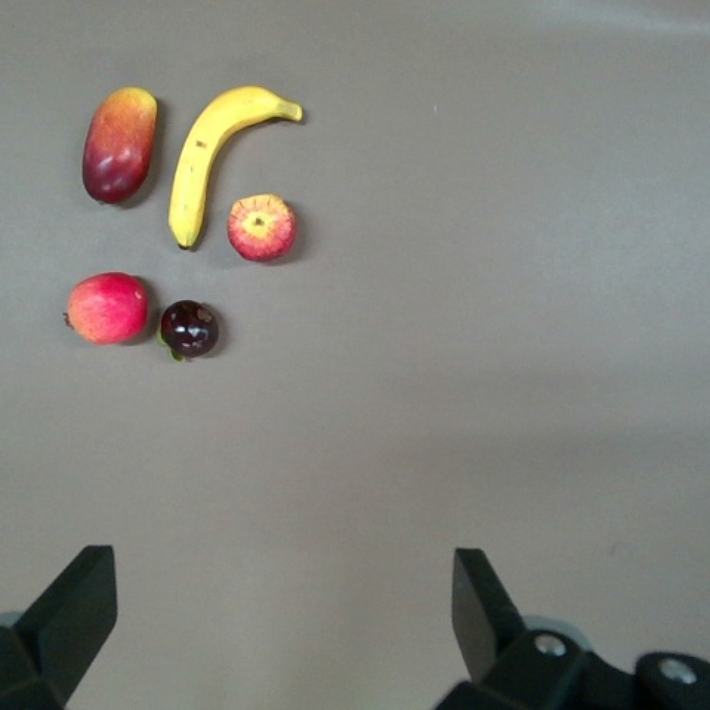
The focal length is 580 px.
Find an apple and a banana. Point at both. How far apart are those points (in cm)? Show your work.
Apple: at (264, 228), depth ≈ 56.6 cm
Banana: at (204, 156), depth ≈ 58.7 cm
Gap in the image plane ≈ 10.2 cm
Depth gap = 58.7 - 56.6 = 2.1 cm
Distance = √(gap in the image plane² + depth gap²) = √(10.2² + 2.1²) = 10.4 cm
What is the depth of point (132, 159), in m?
0.577
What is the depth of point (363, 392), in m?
0.640
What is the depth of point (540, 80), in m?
0.604
